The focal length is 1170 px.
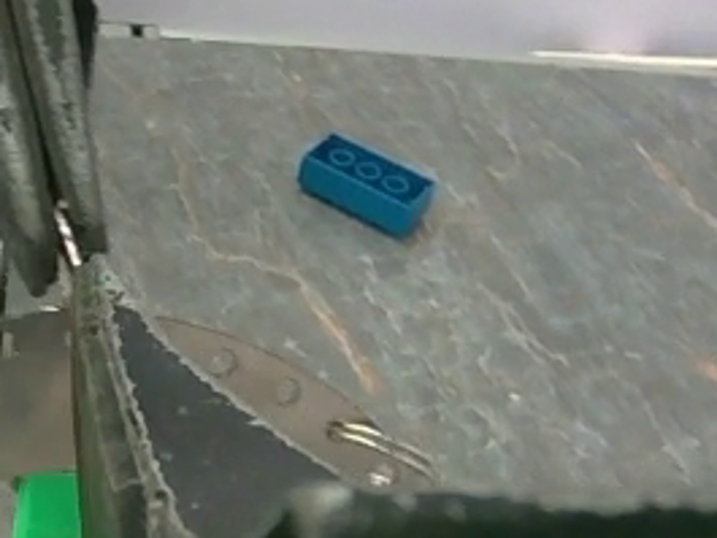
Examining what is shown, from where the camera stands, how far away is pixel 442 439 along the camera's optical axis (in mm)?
534

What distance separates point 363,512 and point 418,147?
2.196 feet

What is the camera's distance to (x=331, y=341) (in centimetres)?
56.3

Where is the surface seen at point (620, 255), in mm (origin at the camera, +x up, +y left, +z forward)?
(9, -129, 664)

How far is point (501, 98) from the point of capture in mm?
761

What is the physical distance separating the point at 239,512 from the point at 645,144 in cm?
70.2

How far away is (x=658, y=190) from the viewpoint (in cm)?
71.6

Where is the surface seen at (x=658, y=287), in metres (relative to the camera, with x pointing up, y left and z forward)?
(-0.007, -0.144, 0.650)

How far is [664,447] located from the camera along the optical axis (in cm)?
56.4

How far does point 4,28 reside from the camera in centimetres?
16.6

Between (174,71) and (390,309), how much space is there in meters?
0.22

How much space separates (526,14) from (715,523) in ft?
2.82

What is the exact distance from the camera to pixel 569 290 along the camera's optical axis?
63.1 centimetres

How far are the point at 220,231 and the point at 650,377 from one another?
0.686ft

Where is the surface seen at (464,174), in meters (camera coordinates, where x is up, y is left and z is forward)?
(0.054, -0.055, 0.688)

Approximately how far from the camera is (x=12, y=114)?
166 millimetres

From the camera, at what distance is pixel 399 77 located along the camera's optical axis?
0.76m
